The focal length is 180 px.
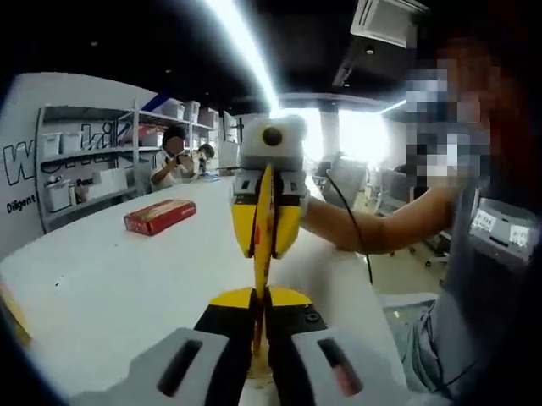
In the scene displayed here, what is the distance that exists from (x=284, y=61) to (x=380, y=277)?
3.596 metres

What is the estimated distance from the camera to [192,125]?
332.3 centimetres

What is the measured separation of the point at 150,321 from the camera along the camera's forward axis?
16.9 cm

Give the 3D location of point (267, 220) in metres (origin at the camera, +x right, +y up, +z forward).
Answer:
(0.000, -0.011, 0.131)

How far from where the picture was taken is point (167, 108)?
2802mm

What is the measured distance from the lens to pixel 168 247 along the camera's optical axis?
15.40 inches

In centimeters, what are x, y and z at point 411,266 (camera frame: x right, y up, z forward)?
(147.2, -61.9, 131.9)

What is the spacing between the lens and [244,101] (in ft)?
14.044

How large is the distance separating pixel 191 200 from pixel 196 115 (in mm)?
3419

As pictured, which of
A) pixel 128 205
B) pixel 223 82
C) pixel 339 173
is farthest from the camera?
pixel 223 82

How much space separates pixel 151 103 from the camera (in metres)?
2.591

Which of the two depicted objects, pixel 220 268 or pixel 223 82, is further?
pixel 223 82

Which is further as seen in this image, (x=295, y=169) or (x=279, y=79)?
(x=279, y=79)

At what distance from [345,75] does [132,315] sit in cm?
421.6

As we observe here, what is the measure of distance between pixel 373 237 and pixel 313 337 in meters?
0.340

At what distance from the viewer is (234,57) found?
2294 millimetres

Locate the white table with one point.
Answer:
[102,288]

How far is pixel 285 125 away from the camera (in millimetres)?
202
